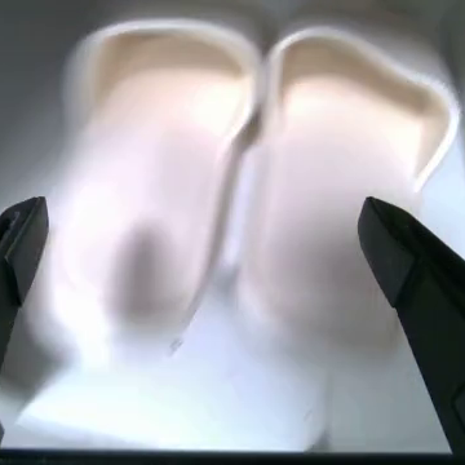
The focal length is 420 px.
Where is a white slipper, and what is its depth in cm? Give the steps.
Location: (163, 71)
Endpoints: (66, 179), (224, 200)
Size in the image = sqrt((224 - 66)^2 + (200 - 179)^2) = 159 px
Actual size: about 7.9 cm
Distance = focal length * actual size / size in the image = 420 * 7.9 / 159 = 20.9 cm
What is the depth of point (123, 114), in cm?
21.9
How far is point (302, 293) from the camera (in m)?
0.175
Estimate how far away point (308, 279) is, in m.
0.176
